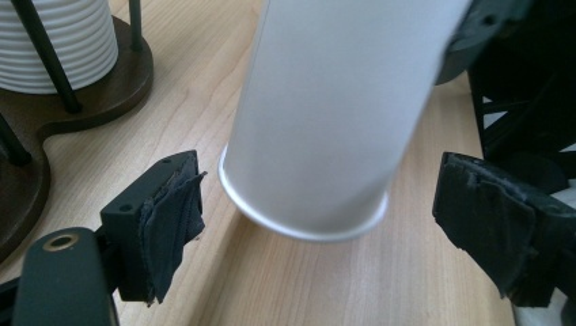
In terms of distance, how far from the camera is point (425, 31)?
81 millimetres

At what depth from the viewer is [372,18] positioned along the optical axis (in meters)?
0.077

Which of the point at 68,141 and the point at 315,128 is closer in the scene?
the point at 315,128

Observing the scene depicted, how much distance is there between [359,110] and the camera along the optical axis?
3.55 inches

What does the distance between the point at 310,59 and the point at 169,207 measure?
57 mm

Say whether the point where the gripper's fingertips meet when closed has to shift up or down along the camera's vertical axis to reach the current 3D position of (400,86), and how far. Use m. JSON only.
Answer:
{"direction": "up", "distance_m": 0.025}

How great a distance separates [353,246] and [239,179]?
0.327 feet

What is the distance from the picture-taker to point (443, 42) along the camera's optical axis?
0.278 feet

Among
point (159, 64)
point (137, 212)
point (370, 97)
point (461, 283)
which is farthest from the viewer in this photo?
point (159, 64)

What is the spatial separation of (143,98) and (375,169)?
0.539ft

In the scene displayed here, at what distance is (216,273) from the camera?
0.151 m

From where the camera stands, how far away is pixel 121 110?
180 millimetres

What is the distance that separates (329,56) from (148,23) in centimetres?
21.6

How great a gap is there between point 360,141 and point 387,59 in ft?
0.086

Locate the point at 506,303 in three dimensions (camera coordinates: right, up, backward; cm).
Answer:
(14.4, -9.3, -19.3)

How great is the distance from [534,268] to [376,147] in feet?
0.167

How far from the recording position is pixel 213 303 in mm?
143

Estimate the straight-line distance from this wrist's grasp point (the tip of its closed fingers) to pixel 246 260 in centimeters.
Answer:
7.6

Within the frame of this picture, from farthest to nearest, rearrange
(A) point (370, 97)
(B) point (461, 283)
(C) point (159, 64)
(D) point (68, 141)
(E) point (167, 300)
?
(C) point (159, 64) → (B) point (461, 283) → (D) point (68, 141) → (E) point (167, 300) → (A) point (370, 97)

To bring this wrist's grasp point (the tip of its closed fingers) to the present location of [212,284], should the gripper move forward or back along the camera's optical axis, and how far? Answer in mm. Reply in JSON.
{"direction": "forward", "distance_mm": 36}

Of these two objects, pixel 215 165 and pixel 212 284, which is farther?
pixel 215 165

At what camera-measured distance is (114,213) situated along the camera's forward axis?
0.064m

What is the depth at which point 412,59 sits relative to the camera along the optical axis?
84 mm

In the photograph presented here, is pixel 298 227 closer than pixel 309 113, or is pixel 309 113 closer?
pixel 309 113

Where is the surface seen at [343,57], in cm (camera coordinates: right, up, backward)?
(1.5, 3.0, -8.3)

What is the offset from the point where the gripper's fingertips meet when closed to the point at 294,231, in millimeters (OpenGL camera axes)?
(-8, -24, -1)

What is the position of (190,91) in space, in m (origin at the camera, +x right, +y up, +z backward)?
(-0.070, 0.052, -0.212)
